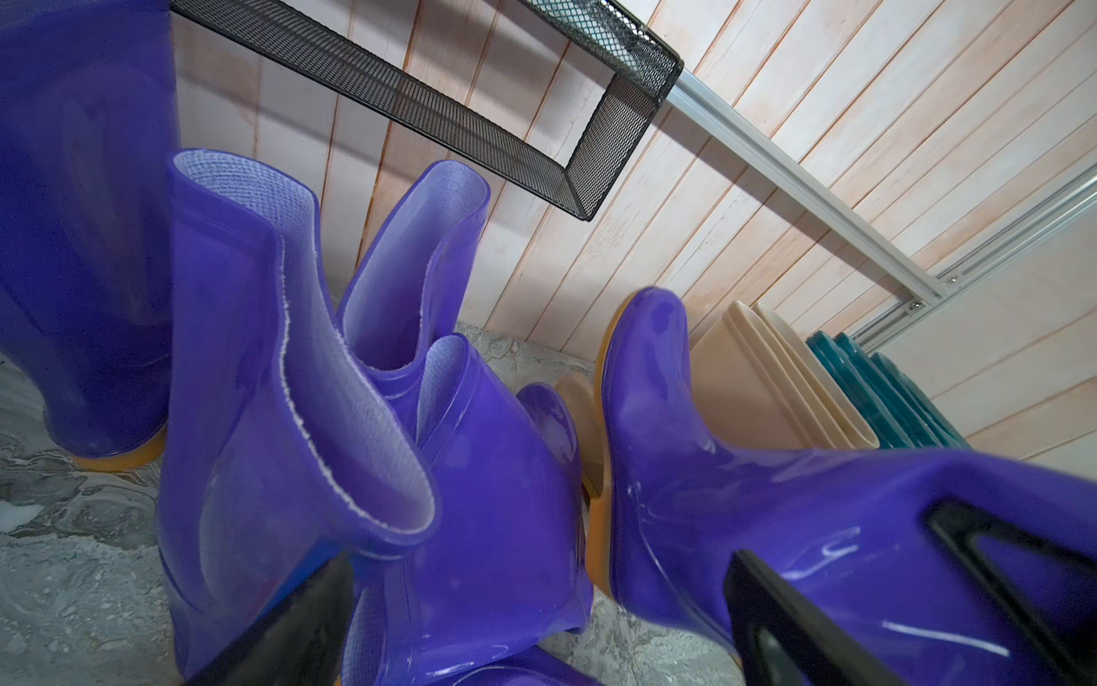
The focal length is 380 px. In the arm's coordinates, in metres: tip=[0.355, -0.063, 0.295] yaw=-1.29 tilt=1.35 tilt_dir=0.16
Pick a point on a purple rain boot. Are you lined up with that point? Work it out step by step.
Purple rain boot: at (89, 136)
Going straight down, the gripper lands at: (409, 673)
Error right in the picture ≈ -0.204 m
Error up in the picture ≈ 0.151 m
Picture right, in the arm's axes = (cos(yaw), sin(yaw)) = (cos(-1.29), sin(-1.29)) = (0.277, -0.961)
Picture up, in the arm's axes = (-sin(yaw), cos(yaw)) = (0.961, 0.277)
Move = error right × picture right + error up × picture up = -0.204 × (0.277, -0.961) + 0.151 × (0.961, 0.277) = (0.089, 0.238) m
Goal = tip + move = (0.355, -0.063) + (0.089, 0.238) = (0.444, 0.175) m
Length of the move = √(0.089² + 0.238²) = 0.254 m
Lined up (within 0.02 m)? 0.254 ≥ 0.02, so no
